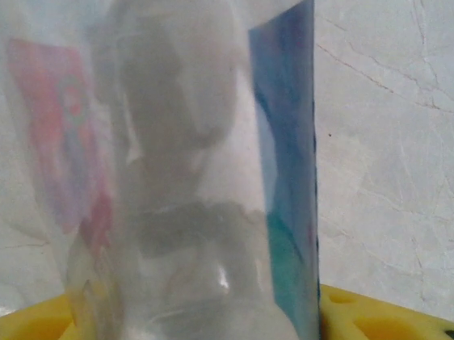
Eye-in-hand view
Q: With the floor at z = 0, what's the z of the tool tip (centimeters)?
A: 2.3 centimeters
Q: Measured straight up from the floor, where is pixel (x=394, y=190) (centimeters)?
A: 0.0 centimeters
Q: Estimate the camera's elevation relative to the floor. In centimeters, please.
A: 10.2 centimeters
